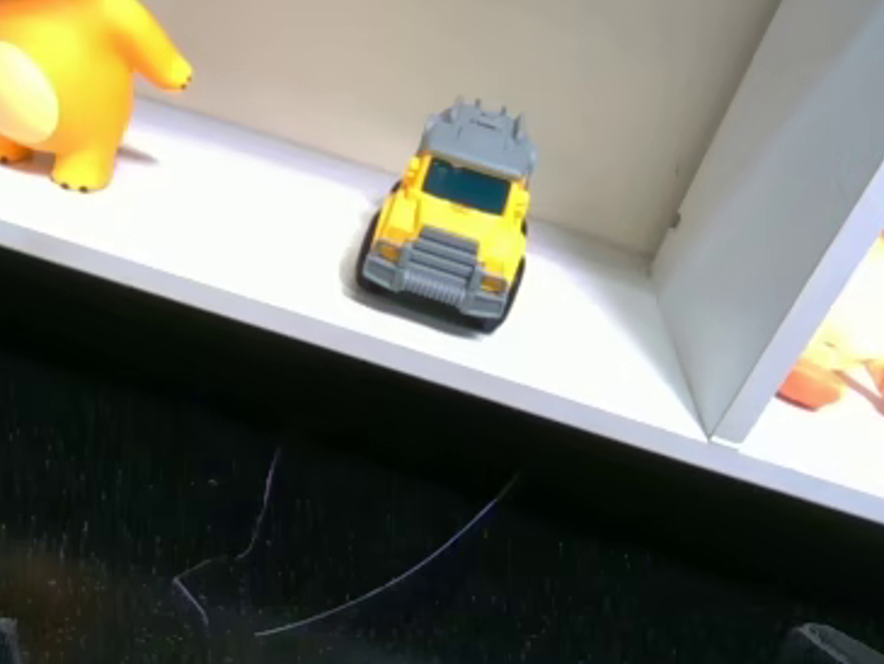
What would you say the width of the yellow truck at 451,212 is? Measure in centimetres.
5.3 centimetres
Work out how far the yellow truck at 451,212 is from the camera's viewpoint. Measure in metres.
0.294 metres
